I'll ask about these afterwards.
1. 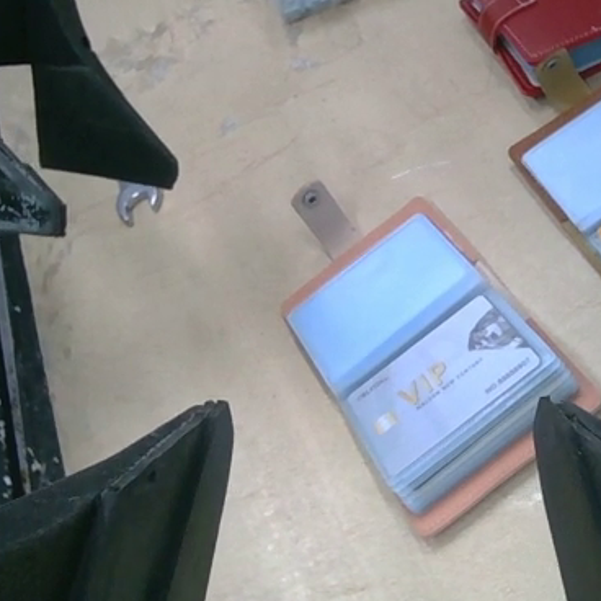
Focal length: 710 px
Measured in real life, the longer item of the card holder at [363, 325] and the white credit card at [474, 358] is the card holder.
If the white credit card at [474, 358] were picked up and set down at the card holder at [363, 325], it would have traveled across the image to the left.
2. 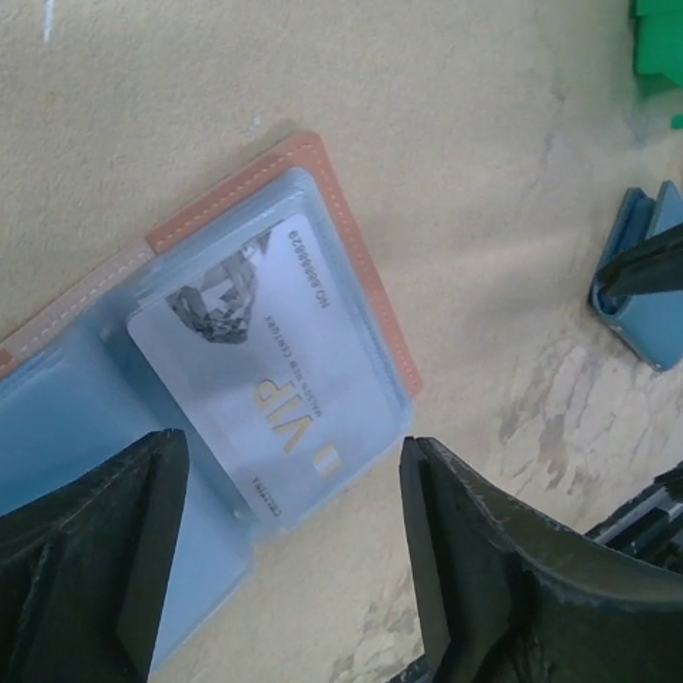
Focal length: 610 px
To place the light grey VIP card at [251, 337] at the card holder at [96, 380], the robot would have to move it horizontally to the left in the image.
